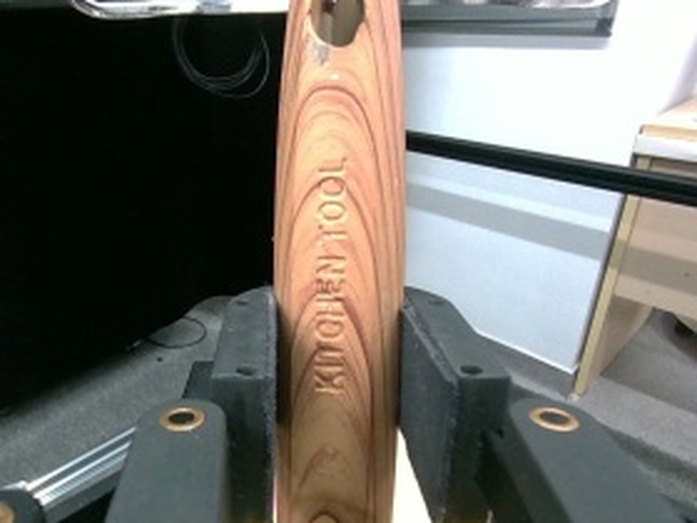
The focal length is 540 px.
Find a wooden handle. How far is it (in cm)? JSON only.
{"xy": [342, 135], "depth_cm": 9.1}
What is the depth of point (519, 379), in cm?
154.9
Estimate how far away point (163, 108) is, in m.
1.413
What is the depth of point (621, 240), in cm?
125.5
